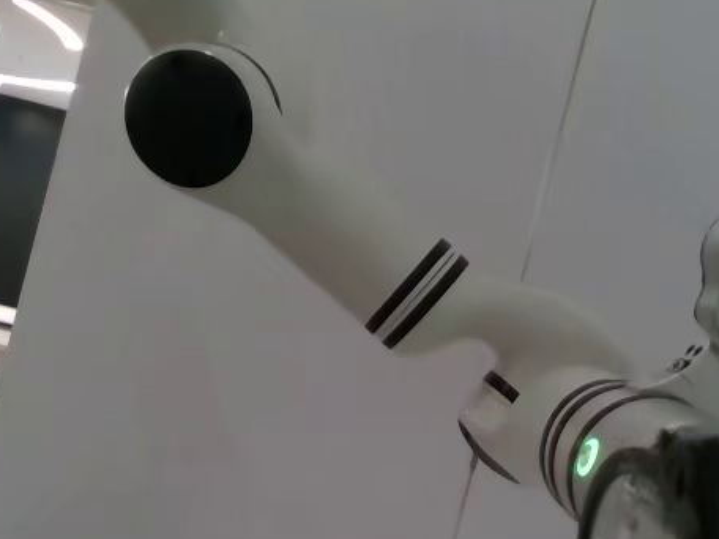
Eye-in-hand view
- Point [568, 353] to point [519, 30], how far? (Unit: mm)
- Somewhere around 363 millimeters.
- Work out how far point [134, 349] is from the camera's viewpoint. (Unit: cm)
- I'd say 72.9 centimeters.
